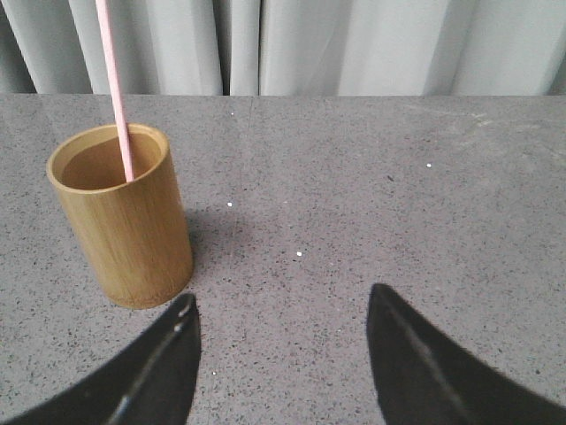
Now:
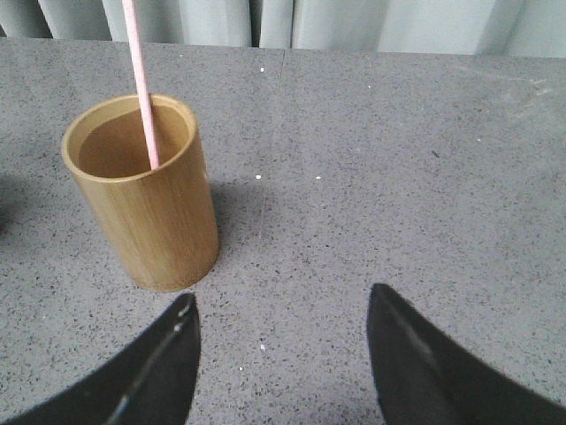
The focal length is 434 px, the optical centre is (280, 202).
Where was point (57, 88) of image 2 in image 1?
[41, 135]
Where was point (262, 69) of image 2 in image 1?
[232, 113]
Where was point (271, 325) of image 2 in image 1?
[242, 332]
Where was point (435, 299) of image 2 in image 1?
hidden
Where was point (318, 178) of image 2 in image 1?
[285, 202]
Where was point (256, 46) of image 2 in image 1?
[227, 94]
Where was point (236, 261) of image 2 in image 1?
[209, 278]
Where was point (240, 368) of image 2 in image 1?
[214, 373]
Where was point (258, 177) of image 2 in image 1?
[230, 204]
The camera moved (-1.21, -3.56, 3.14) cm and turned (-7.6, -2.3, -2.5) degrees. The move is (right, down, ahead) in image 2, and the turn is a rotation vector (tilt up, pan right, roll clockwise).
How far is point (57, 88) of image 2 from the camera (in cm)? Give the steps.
Same point in image 1: (41, 135)
Lens distortion: small
Corrected for the turn = (41, 135) rotated by (7.6, 2.3, 2.5) degrees = (61, 66)
Shift in y = 66 - 88 = -22 px
Pixels from centre = 66 - 202 = -136 px
Depth = (focal length × move down - pixels from centre × move ahead) / shift = (434 × (-3.56) - (-136) × 3.14) / (-22) = (-1545.04 - (-427.04)) / (-22) = -1118 / (-22) = 50.8 cm
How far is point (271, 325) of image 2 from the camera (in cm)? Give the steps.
Same point in image 1: (242, 332)
Lens distortion: small
Corrected for the turn = (242, 332) rotated by (7.6, 2.3, 2.5) degrees = (256, 270)
Shift in y = 270 - 325 = -55 px
Pixels from centre = 270 - 202 = 68 px
Depth = (focal length × move down - pixels from centre × move ahead) / shift = (434 × (-3.56) - 68 × 3.14) / (-55) = (-1545.04 - 213.52) / (-55) = -1758.56 / (-55) = 32.0 cm
